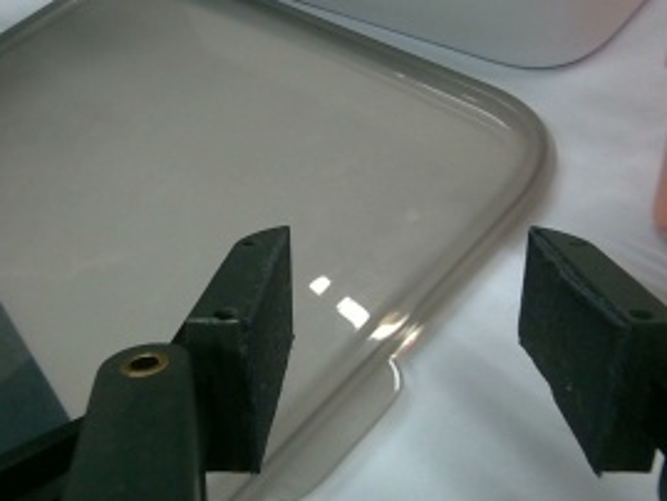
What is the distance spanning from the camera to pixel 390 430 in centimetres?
13.5

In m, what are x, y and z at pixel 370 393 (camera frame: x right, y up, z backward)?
(0.010, -0.037, -0.141)

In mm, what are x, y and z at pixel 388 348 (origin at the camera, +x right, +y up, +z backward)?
(15, -26, -147)

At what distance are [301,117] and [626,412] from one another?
0.167 meters

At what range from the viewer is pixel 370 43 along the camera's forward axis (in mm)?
222

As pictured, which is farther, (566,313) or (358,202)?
(358,202)

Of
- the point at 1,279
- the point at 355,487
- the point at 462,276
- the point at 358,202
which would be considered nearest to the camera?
the point at 355,487

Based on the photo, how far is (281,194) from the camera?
0.191 m

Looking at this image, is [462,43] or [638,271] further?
[462,43]

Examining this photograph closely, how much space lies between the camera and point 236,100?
230 millimetres

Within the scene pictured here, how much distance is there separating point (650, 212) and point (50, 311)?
193 millimetres

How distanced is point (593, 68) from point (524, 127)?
0.042m

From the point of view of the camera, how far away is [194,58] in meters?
0.257

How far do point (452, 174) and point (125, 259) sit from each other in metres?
0.116

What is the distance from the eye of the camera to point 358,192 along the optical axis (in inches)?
7.14

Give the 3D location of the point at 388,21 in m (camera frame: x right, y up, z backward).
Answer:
(0.023, 0.095, -0.220)

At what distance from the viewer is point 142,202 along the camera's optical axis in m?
0.208

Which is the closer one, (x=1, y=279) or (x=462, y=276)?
(x=462, y=276)

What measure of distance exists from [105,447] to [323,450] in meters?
0.088

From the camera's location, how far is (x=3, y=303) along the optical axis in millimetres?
196

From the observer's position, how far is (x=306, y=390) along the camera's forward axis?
14.6cm

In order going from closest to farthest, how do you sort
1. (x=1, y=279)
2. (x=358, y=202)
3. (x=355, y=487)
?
1. (x=355, y=487)
2. (x=358, y=202)
3. (x=1, y=279)

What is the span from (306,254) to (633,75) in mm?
129
